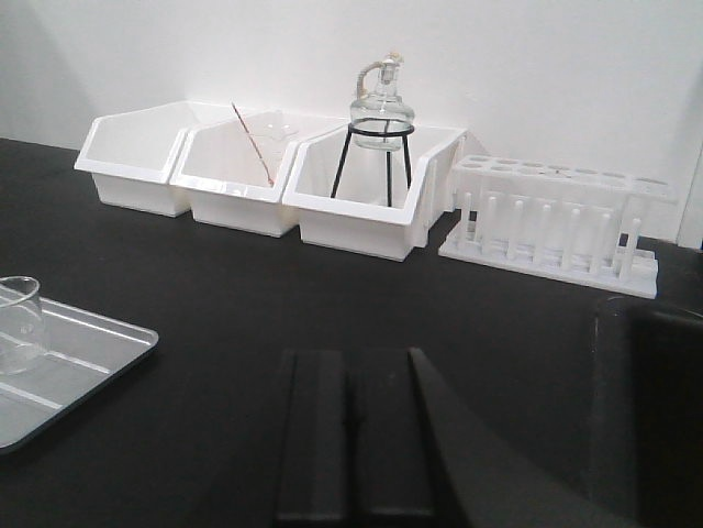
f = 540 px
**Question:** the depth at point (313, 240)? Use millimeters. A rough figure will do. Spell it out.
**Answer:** six hundred fifty-two millimetres

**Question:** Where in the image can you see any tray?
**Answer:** (65, 367)

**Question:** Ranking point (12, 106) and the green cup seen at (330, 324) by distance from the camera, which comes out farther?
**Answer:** no green cup visible

